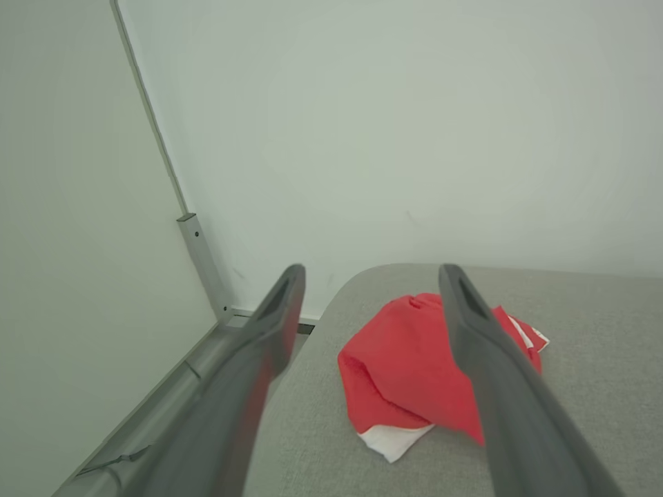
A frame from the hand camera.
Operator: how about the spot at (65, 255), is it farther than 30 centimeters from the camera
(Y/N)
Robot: Y.
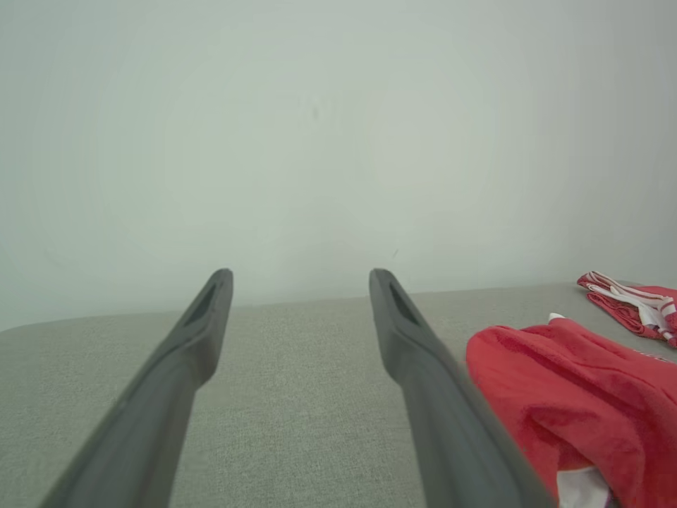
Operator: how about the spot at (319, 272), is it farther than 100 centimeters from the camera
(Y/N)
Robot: N.
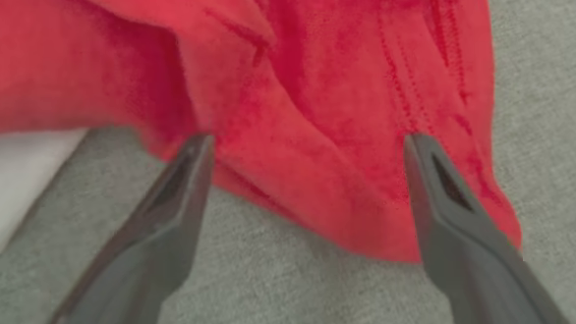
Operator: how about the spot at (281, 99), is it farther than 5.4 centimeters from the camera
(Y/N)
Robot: Y.
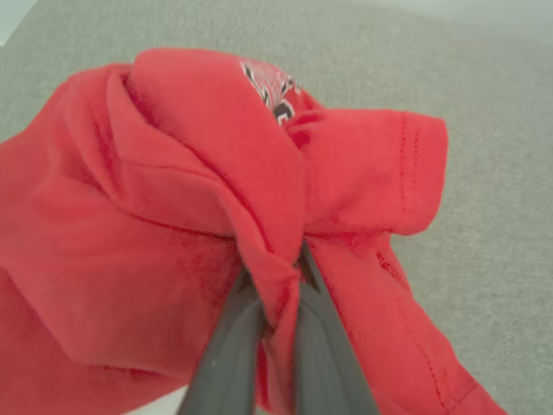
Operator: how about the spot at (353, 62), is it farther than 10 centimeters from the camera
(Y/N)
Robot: Y.
